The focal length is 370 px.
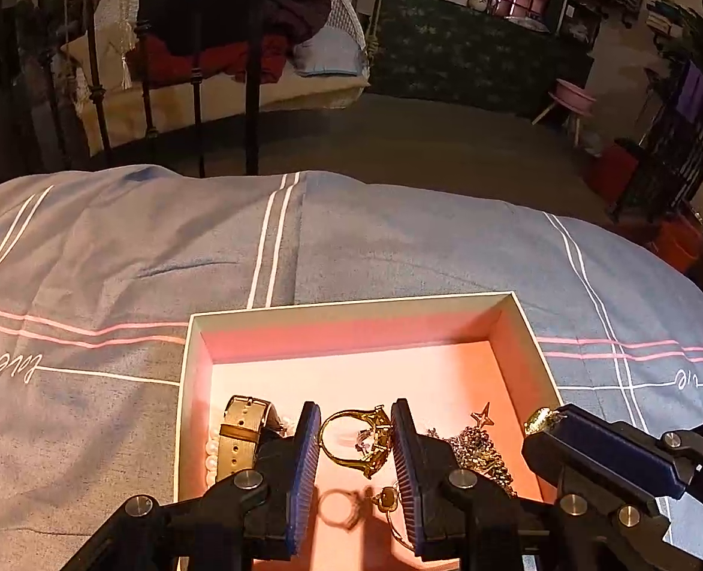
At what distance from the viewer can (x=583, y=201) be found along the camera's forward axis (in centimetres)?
162.7

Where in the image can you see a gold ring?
(358, 441)

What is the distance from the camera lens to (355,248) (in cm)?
30.9

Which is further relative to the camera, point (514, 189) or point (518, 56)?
point (518, 56)

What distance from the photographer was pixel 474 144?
1836 mm

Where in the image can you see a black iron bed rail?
(250, 51)

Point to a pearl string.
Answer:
(211, 453)

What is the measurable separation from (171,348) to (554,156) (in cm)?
244.6

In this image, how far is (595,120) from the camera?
2293mm

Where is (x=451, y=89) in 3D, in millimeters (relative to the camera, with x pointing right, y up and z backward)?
(663, 1337, -2174)

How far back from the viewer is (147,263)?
0.277 metres

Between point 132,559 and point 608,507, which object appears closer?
point 132,559

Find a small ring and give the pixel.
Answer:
(337, 513)

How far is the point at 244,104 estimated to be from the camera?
112.1cm

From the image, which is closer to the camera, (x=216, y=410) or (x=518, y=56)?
(x=216, y=410)

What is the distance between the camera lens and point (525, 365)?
0.206 m

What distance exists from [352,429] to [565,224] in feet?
1.179

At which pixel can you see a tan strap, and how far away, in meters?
(241, 438), 0.143 meters

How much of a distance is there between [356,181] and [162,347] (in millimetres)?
270

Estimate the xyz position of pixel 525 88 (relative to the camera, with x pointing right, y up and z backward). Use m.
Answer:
(1.284, 1.507, -2.250)

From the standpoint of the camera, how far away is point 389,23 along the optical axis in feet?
5.833

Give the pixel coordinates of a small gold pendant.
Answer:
(539, 420)

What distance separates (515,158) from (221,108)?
1.524 meters
